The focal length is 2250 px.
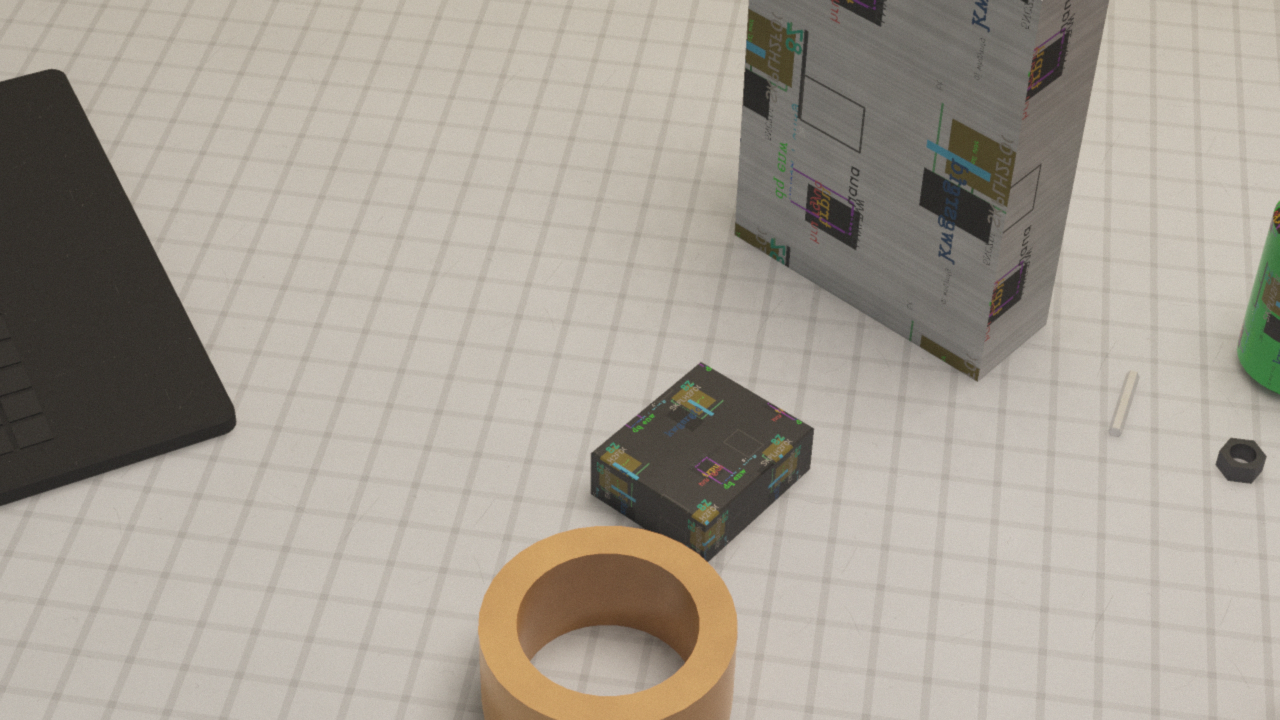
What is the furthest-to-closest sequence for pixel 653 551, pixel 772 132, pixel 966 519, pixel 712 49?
pixel 712 49
pixel 772 132
pixel 966 519
pixel 653 551

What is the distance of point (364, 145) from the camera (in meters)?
1.23

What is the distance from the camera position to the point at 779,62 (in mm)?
1087

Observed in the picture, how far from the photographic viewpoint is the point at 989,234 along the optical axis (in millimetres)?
1046

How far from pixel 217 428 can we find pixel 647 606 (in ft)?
0.77

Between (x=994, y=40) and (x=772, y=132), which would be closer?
(x=994, y=40)

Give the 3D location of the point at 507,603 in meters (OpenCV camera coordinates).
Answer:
(-0.055, 0.101, 0.938)

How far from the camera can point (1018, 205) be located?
1.04 meters

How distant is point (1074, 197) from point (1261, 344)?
0.16 meters

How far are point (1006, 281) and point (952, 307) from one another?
0.107 ft

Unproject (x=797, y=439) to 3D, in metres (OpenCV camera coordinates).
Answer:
(0.072, 0.037, 1.036)

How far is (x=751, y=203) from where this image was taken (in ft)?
3.80

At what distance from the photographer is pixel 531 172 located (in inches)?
47.96

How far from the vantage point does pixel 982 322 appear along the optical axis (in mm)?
1081

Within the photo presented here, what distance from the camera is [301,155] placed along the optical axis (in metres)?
1.23

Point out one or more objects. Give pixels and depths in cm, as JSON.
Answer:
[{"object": "nut", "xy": [1244, 453], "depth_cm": 106.9}]

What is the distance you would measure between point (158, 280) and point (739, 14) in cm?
39.4

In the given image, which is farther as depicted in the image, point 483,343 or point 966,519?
point 483,343
